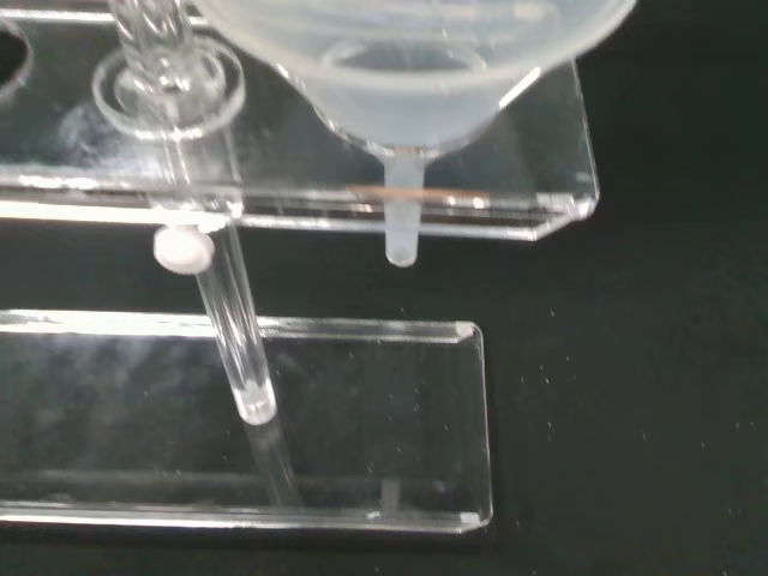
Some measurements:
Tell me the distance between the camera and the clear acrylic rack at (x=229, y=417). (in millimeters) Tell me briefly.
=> Estimated at 320 mm.
